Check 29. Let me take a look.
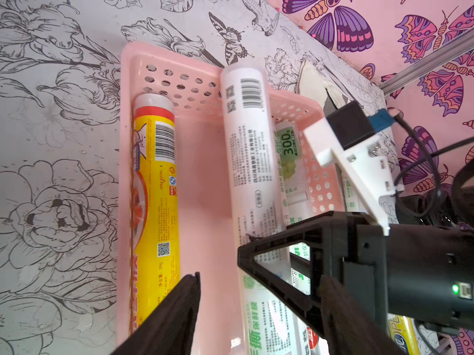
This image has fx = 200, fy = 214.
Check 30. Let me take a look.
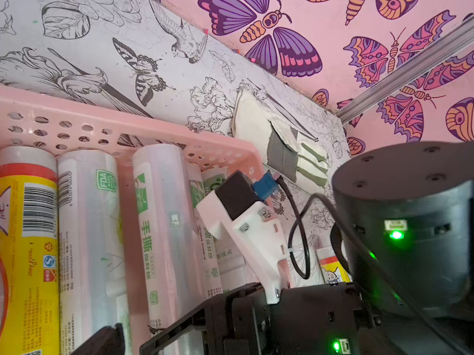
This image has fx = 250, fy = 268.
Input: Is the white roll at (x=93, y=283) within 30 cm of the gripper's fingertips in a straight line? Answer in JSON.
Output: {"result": true}
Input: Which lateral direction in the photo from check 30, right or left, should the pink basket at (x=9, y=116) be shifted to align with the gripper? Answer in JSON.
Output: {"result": "right"}
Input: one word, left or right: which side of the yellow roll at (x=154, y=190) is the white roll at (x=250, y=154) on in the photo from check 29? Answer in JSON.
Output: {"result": "right"}
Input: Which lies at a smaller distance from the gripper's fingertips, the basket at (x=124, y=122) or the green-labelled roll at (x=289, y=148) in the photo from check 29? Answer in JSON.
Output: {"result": "basket"}
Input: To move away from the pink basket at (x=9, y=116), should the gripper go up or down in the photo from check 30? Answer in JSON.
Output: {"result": "down"}
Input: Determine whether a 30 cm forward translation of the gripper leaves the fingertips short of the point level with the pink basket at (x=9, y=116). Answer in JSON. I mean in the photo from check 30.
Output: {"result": false}
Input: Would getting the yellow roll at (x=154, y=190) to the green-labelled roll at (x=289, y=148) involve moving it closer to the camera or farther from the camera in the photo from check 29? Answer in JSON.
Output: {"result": "farther"}
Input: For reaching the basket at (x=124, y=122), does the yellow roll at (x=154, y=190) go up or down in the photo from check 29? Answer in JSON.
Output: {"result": "up"}
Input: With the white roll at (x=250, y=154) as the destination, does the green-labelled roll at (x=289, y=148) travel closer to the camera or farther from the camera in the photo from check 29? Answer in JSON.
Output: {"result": "closer"}
